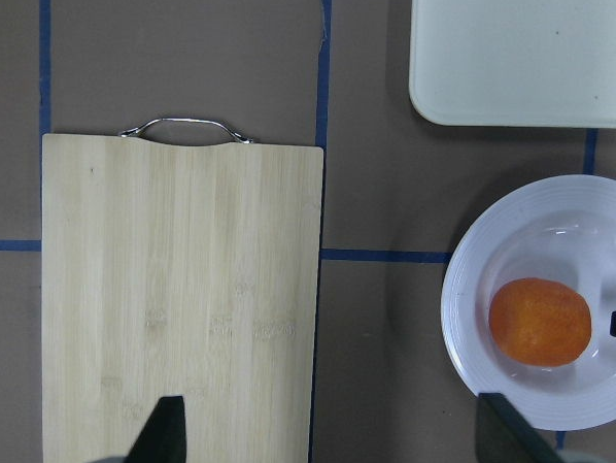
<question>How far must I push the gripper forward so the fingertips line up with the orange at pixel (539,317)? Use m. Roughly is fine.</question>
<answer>0.21 meters</answer>
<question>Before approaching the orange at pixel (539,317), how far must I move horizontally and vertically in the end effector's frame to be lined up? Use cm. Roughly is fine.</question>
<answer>right 18 centimeters / down 3 centimeters</answer>
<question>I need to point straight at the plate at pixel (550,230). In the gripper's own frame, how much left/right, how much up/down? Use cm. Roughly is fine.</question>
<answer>right 21 centimeters / up 3 centimeters</answer>
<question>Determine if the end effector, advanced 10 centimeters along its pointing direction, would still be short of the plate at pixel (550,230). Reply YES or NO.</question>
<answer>YES</answer>
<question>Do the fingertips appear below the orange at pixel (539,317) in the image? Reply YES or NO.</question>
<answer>YES</answer>
